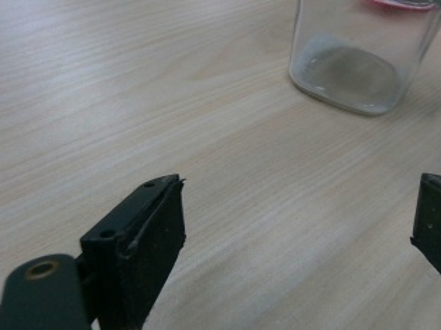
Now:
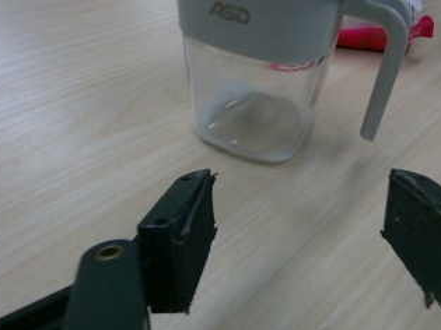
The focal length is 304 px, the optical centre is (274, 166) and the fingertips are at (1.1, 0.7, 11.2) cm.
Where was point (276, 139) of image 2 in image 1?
[372, 92]
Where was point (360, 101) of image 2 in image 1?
out of view
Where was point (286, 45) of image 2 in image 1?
out of view
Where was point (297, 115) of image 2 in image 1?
[393, 71]
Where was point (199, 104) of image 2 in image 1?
[298, 50]
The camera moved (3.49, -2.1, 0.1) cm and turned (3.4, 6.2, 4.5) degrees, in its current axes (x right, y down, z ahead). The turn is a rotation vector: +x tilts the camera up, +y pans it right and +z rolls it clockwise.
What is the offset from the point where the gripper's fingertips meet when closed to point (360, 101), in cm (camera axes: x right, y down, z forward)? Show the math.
Match in image 1: out of view, so can't triangulate
Depth by eye: about 24.1 cm
Right of the camera = (x - centre x) * depth / focal length = (360 - 274) * 24.1 / 304 = 6.8 cm
Down from the camera = (y - centre y) * depth / focal length = (101 - 166) * 24.1 / 304 = -5.2 cm
From the fingertips = (right, down, depth) - fingertips = (6.8, -5.2, 24.1) - (1.1, 0.7, 11.2) = (5.7, -5.9, 12.9) cm
Between the fingers? no
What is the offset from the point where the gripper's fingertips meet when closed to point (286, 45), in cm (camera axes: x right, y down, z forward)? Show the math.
Match in image 1: out of view, so can't triangulate
Depth by eye: about 13.8 cm
Right of the camera = (x - centre x) * depth / focal length = (286 - 274) * 13.8 / 304 = 0.5 cm
Down from the camera = (y - centre y) * depth / focal length = (45 - 166) * 13.8 / 304 = -5.5 cm
From the fingertips = (right, down, depth) - fingertips = (0.5, -5.5, 13.8) - (1.1, 0.7, 11.2) = (-0.6, -6.2, 2.6) cm
Between the fingers? no
